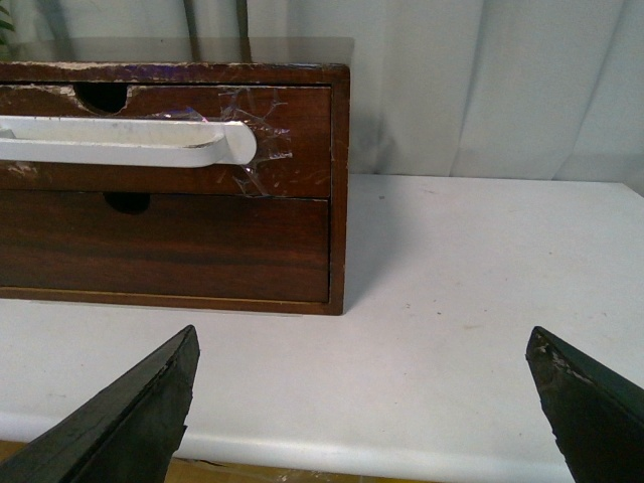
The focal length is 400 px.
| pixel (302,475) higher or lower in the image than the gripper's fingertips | lower |
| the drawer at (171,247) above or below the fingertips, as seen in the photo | above |
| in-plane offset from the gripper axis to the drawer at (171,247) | 136 millimetres left; 100 millimetres down |
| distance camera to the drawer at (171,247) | 338 millimetres |
